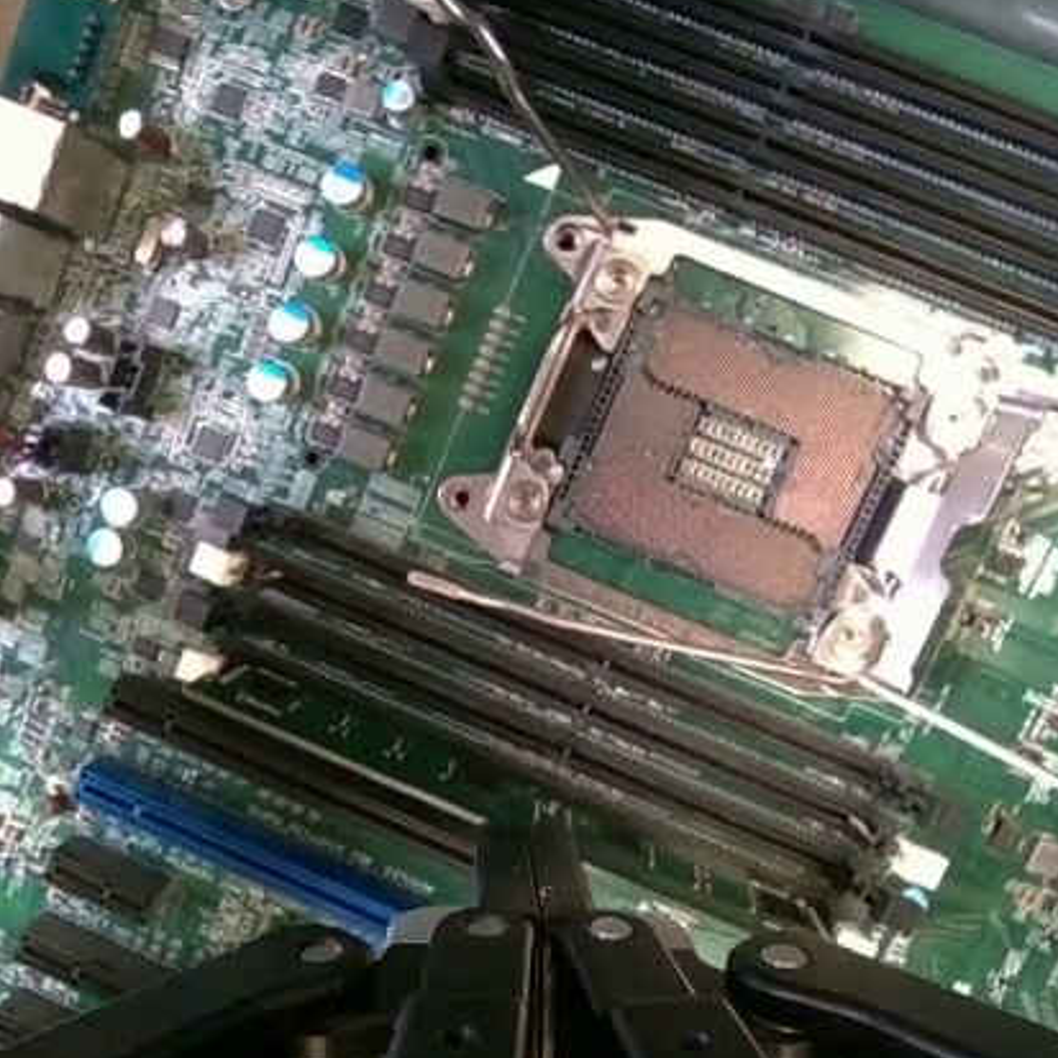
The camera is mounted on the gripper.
A gripper closing on the bare CPU socket at (756, 457) needs an opening of about 0.058 m.
